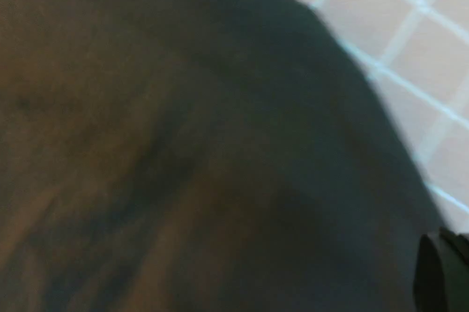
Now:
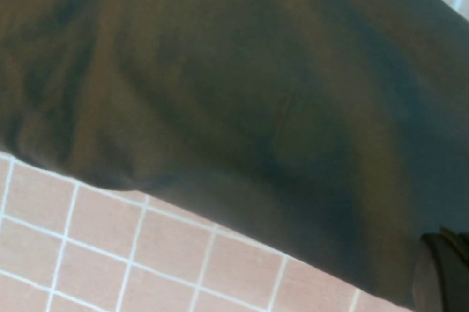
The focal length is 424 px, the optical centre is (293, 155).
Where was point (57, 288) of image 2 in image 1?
out of view
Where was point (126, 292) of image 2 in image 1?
out of view
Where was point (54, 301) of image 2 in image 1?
out of view
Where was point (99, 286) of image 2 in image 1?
out of view
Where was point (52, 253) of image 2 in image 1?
out of view
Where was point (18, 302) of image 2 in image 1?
out of view
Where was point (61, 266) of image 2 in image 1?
out of view
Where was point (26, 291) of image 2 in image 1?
out of view
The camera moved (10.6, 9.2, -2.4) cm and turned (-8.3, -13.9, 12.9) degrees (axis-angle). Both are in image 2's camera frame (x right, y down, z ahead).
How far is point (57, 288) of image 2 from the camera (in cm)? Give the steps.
In image 1: out of view, so can't triangulate
Depth ≈ 28.1 cm
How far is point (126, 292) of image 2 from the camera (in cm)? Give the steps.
In image 1: out of view, so can't triangulate
Depth ≈ 27.5 cm
